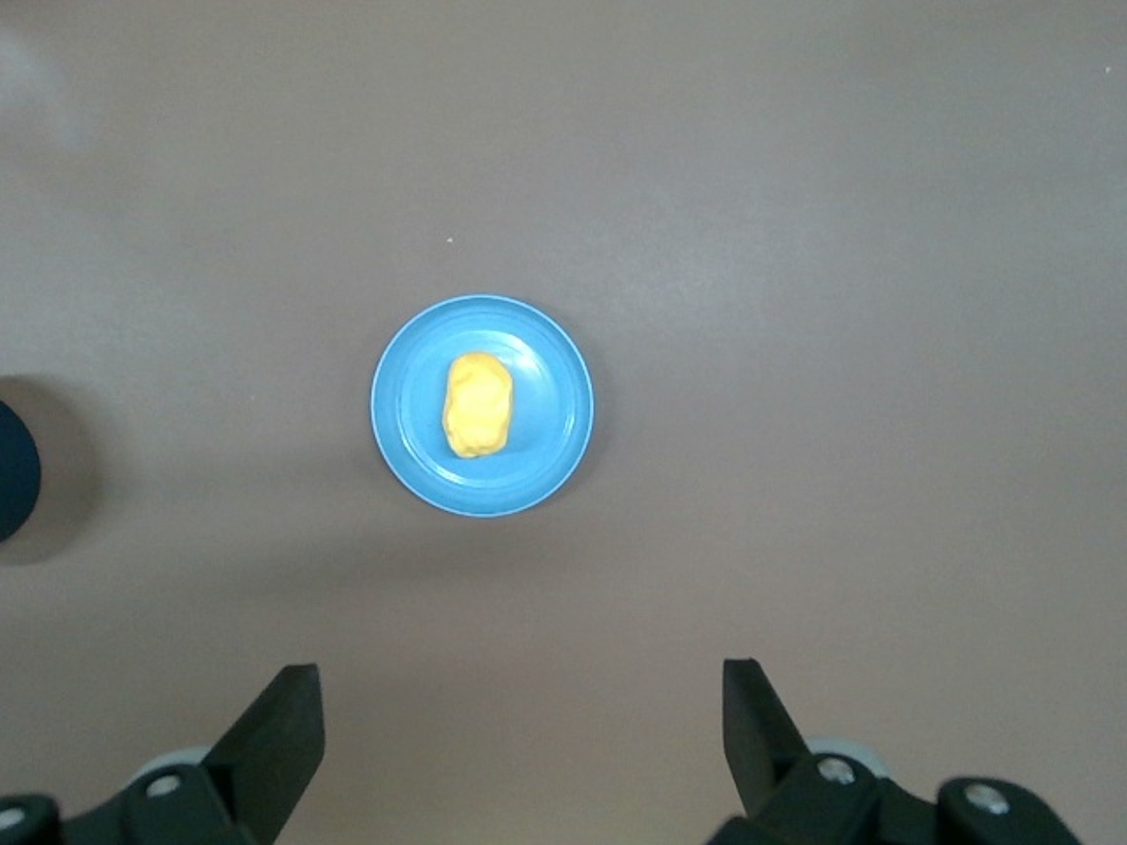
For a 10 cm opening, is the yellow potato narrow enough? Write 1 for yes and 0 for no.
1
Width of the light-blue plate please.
~19.5 cm
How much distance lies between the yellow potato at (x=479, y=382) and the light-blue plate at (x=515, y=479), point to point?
~10.1 cm
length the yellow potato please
~8.7 cm
